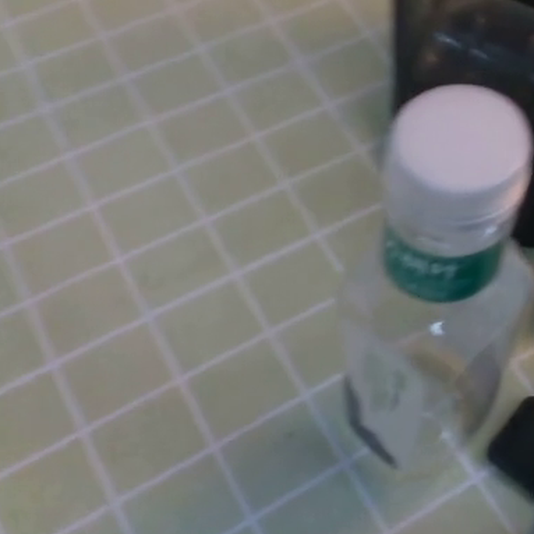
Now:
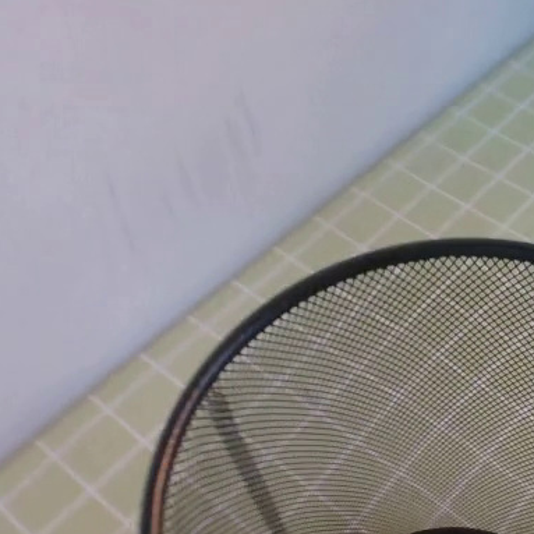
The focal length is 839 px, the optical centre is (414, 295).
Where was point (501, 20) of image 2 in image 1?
out of view
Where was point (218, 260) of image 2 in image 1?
out of view
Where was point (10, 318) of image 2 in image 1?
out of view
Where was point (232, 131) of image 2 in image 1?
out of view
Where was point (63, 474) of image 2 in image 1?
out of view
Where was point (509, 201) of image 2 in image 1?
out of view
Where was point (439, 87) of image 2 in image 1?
out of view
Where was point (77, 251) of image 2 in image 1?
out of view
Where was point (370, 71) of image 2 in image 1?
out of view
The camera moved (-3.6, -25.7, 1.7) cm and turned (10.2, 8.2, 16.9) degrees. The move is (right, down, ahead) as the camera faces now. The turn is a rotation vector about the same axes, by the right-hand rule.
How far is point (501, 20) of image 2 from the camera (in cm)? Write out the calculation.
Same point in image 1: out of view, so can't triangulate
Estimated depth ≈ 70.7 cm
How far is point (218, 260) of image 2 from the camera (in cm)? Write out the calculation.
Same point in image 1: out of view, so can't triangulate
Estimated depth ≈ 61.1 cm
